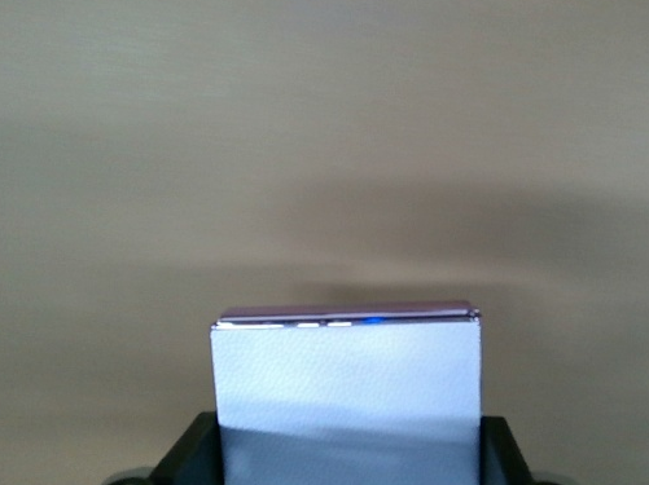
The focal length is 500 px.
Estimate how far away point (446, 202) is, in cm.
20.4
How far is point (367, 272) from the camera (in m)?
0.21
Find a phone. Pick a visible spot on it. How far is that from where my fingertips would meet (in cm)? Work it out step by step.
Where the fingertips would meet: pixel (357, 433), depth ≈ 16.4 cm
Phone: pixel (349, 405), depth ≈ 13.9 cm
Ahead = object depth - fingertip depth = 13.9 - 16.4 = -2.5 cm
Right of the fingertips ≈ -0.1 cm
Down from the fingertips ≈ -1.7 cm
Straight-line distance = √(ahead² + right² + down²) = √((-2.5)² + (-0.1)² + (-1.7)²) = 3.0 cm
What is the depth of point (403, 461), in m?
0.14
